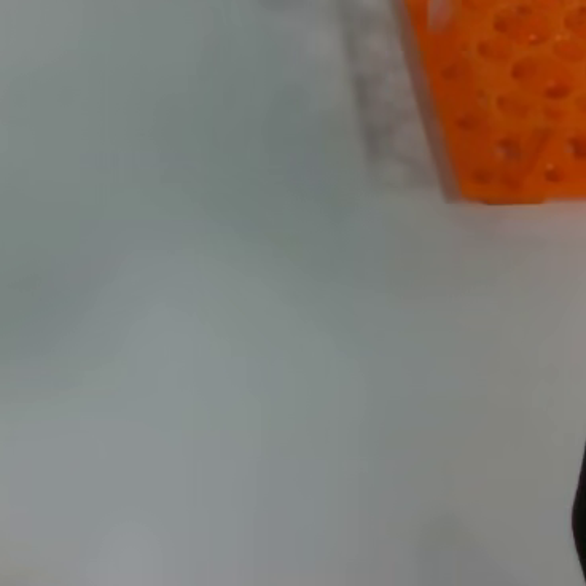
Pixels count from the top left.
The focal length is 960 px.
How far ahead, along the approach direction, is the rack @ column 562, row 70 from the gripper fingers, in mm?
About 363mm.
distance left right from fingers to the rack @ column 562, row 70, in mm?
179mm right, approximately.
